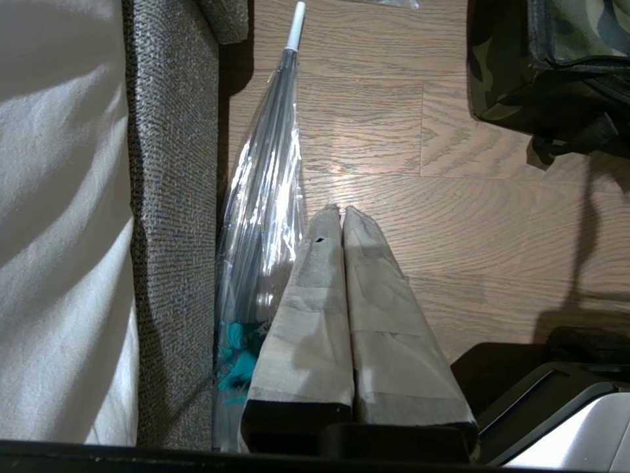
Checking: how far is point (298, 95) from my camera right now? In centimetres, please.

59.5 cm.

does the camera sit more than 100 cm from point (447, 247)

No.

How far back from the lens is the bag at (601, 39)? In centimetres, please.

41.8 cm.

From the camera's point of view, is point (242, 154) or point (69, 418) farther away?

Point (242, 154).

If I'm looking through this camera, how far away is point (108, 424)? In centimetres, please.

21.8 cm.

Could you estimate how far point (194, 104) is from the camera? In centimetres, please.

37.2 cm.

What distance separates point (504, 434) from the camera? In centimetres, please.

37.3 cm.

